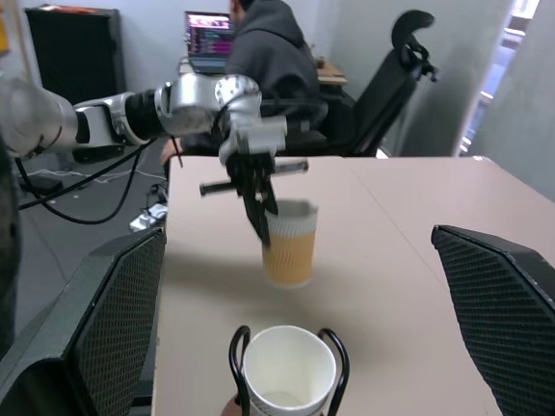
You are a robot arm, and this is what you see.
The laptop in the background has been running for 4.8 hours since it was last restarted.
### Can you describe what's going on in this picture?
A robot arm reaches toward an orange and white cup on a pale table, with another cup in the foreground and a person sitting near a laptop behind.

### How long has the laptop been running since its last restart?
It has been running for 4.8 hours.

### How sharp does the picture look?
The image is somewhat soft and grainy, with a little blur around the robot arm and the cup by its gripper.

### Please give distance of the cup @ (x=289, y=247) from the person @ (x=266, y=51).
Approximately 956 millimetres.

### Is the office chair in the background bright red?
No, it's black.

